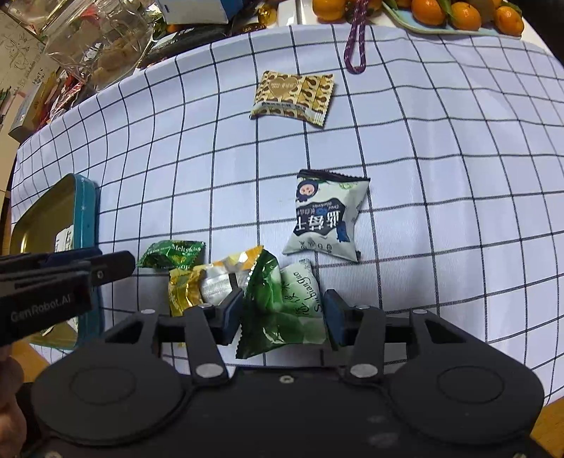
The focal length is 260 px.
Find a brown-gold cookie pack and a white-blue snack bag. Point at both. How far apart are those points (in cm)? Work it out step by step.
Brown-gold cookie pack: at (294, 95), depth ≈ 19.2 cm
White-blue snack bag: at (326, 215), depth ≈ 16.0 cm
Difference across the image ≈ 10.1 cm
Depth difference = 19.2 - 16.0 = 3.2 cm
Total distance = √(difference across the image² + depth difference²) = √(10.1² + 3.2²) = 10.6 cm
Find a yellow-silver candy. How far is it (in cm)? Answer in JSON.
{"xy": [219, 282], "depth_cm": 17.4}
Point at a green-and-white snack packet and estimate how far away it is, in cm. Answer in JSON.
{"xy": [293, 310], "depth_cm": 13.3}
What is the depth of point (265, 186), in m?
0.20
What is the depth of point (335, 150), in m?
0.20
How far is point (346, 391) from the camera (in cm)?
5.0
